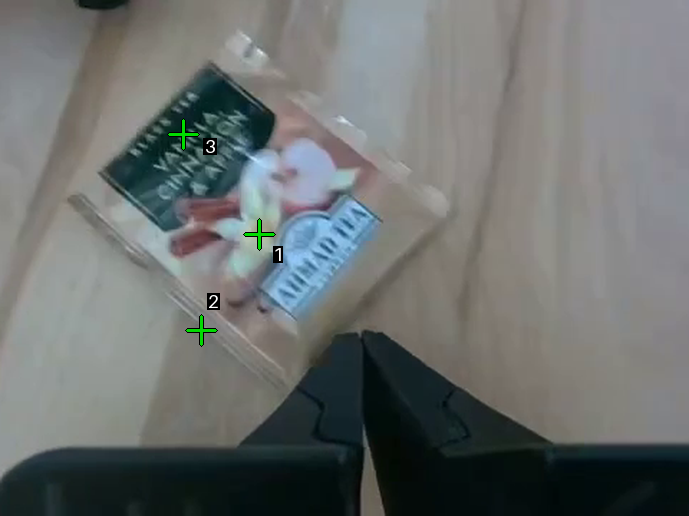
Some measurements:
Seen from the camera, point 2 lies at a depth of 116 mm.
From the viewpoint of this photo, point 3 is 124 mm away.
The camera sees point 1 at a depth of 121 mm.
